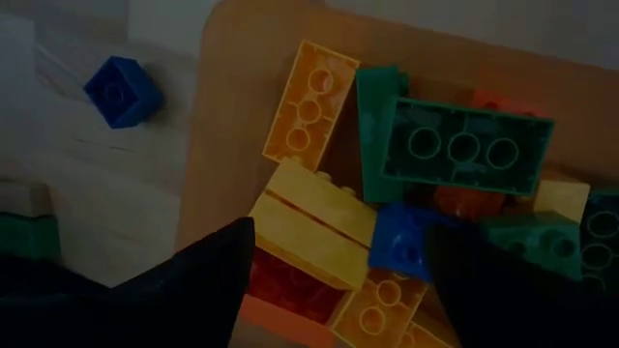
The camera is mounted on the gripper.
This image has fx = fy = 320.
Prompt: In the wrist camera image, does the green brick near (29, 233) need to be moved right or left to be at the yellow brick near (332, 252)?
Response: Right.

Prompt: Across the image, toward the blue brick near (126, 96), which way does the green brick near (29, 233) need to go? Left or right?
Response: Right.

Prompt: Hey, if I want the gripper to keep clear of the green brick near (29, 233), should it head down or up in the picture?
Response: Up.

Prompt: Compared with the yellow brick near (332, 252), is the green brick near (29, 233) farther from the camera or closer to it?
Response: Farther.

Prompt: Say whether the blue brick near (126, 96) appears up or down from the yellow brick near (332, 252) in the image.
Response: Up.

